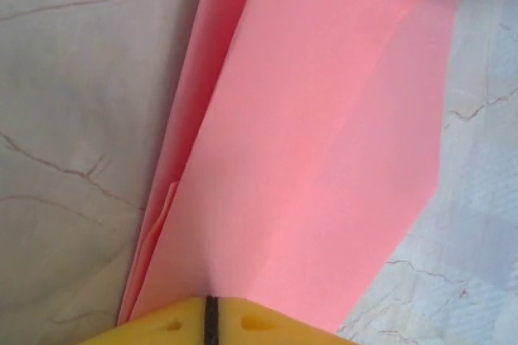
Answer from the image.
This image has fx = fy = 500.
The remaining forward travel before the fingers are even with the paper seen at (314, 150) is 1 inch.
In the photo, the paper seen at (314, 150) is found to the right of the gripper.
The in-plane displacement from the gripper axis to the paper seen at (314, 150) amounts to 2.2 cm to the right and 2.5 cm up.
